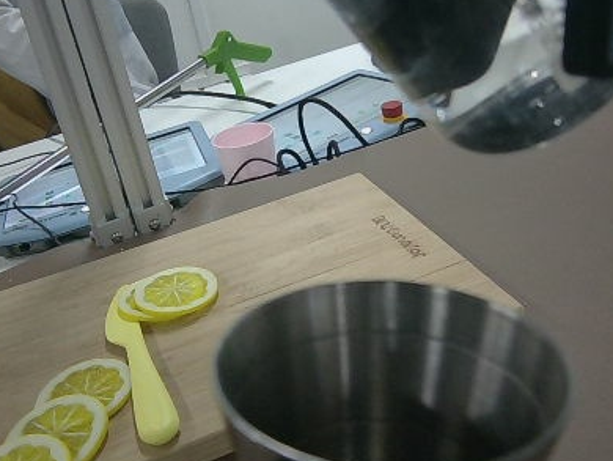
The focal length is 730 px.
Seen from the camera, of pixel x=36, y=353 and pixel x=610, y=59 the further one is pixel x=36, y=353.
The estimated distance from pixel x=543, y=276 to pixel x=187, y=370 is 9.3 in.
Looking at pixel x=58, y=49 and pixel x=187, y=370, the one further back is pixel x=58, y=49.
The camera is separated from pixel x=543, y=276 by 19.1 in.
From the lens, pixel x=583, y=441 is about 14.3 in away.
